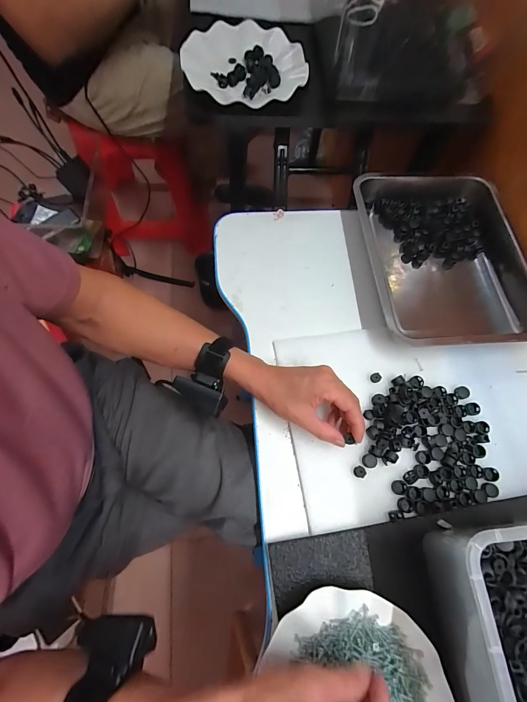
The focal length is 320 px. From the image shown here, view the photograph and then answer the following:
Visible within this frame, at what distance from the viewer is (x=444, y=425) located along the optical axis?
0.42 m

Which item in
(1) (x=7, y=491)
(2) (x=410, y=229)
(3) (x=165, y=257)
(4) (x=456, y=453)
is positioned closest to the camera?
(1) (x=7, y=491)

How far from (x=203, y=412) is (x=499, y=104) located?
2.203 feet

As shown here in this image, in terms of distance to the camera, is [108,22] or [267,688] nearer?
[267,688]

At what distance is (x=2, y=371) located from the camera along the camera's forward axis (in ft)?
0.88

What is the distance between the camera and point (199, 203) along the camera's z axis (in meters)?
1.23

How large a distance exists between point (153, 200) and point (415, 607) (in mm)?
1555

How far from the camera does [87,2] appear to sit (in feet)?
1.94

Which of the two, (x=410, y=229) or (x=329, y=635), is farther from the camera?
(x=410, y=229)

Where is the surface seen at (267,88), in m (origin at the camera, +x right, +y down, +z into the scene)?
(0.005, -0.403, 0.495)

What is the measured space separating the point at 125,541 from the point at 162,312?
1.058 ft

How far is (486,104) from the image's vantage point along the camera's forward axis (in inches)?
20.16

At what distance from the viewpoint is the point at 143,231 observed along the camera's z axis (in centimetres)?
124.2

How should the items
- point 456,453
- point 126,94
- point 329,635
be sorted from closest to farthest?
point 329,635 < point 456,453 < point 126,94

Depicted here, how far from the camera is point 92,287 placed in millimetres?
362

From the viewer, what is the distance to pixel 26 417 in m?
0.30

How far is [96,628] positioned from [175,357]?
28.4cm

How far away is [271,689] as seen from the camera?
0.802 ft

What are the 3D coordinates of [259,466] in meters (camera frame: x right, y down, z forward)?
(-0.005, 0.149, 0.404)

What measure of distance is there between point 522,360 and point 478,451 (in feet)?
0.52

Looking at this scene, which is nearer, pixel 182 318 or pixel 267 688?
pixel 267 688

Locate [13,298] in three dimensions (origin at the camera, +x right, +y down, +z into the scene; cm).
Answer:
(-21.6, -4.5, 27.3)

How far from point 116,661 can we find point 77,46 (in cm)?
98.9
